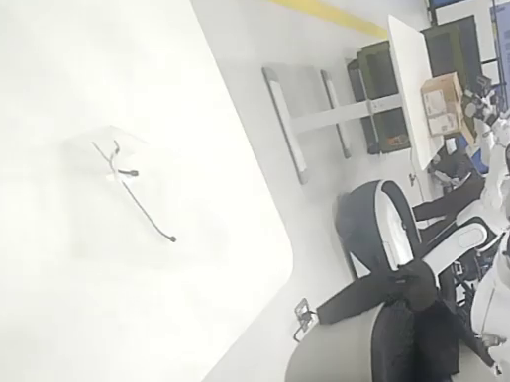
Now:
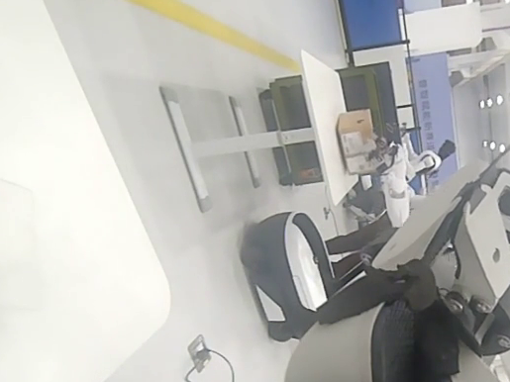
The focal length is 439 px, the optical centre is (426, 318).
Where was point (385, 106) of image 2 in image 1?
[470, 63]
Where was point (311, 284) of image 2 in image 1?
[400, 249]
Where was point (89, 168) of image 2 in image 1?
[231, 145]
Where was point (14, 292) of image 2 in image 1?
[189, 248]
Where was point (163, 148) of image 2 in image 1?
[267, 126]
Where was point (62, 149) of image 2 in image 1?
[212, 130]
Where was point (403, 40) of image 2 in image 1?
out of view
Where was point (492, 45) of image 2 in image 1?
out of view
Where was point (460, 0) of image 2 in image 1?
out of view
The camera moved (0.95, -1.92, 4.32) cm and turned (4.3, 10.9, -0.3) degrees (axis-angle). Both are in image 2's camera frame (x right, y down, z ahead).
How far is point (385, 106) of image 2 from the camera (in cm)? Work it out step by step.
Match in image 1: (470, 63)
Lens distortion: small
Corrected for the turn = (470, 63) rotated by (-4.3, -10.9, 0.3) degrees = (387, 106)
Parallax in x = 387 - 385 = 2 px, too small to triangulate
Depth ~ 301.3 cm
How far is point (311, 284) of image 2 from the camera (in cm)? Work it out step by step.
Match in image 1: (400, 249)
Lens distortion: small
Corrected for the turn = (400, 249) rotated by (-4.3, -10.9, 0.3) degrees = (315, 281)
Parallax in x = 315 - 311 = 4 px, too small to triangulate
Depth ~ 249.6 cm
